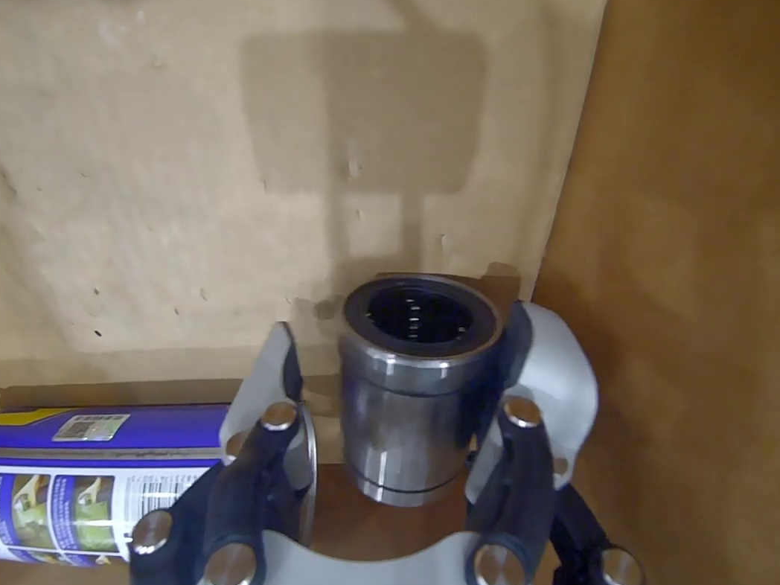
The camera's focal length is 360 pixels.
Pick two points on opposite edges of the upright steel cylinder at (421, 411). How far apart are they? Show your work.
Physical span: about 8.0 cm
Edges: (418, 505), (427, 274)
Apparent span = sqrt((427 - 418)^2 + (505 - 274)^2) = 231 px
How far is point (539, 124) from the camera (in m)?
0.10
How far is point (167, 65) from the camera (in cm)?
9.6
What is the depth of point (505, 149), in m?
0.11
